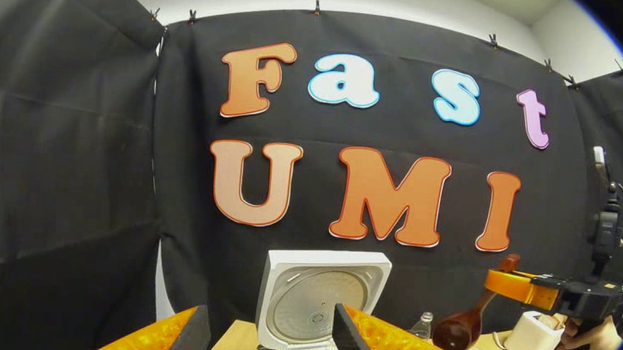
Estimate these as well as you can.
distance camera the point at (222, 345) Depth: 58.7 cm.
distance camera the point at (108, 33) Depth: 54.4 cm.
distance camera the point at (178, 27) Depth: 89.5 cm.
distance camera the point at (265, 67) Depth: 86.0 cm.
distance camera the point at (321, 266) Depth: 39.4 cm.
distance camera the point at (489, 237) Depth: 74.8 cm.
